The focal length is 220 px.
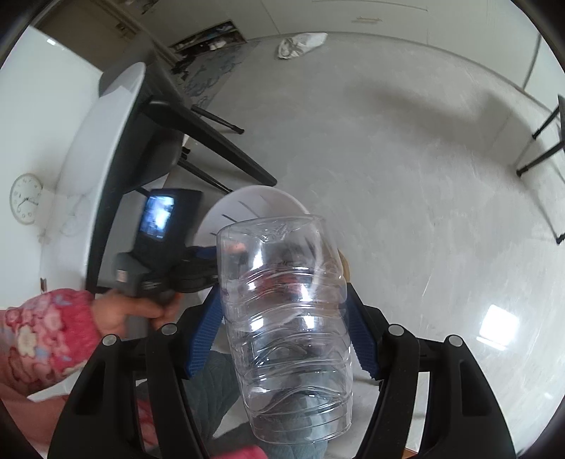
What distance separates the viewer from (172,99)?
454 millimetres

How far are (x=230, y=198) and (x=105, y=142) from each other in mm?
267

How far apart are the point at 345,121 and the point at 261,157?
0.456 m

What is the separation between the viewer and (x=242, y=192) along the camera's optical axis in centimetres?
38.9

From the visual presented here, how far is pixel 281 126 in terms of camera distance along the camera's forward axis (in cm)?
105.1

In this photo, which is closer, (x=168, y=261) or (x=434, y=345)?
(x=434, y=345)

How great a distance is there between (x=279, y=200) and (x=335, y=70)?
115.7cm

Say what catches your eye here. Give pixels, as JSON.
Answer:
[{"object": "white bag", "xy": [300, 44]}, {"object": "clear empty plastic bottle", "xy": [286, 317]}, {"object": "round white table", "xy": [92, 148]}]

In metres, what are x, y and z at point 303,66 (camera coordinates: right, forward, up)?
(0.136, 1.114, 1.085)

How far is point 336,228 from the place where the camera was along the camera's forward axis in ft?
2.754

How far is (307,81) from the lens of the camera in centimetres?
106.7

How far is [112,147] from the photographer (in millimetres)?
234

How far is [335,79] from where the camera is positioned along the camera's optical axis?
3.281 feet

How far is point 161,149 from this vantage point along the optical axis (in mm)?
668

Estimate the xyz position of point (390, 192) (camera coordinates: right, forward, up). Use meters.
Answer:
(0.430, 0.785, 0.160)

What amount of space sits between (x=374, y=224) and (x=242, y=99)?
1142mm

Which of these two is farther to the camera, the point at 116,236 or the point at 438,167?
the point at 116,236

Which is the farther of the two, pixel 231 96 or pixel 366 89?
pixel 231 96
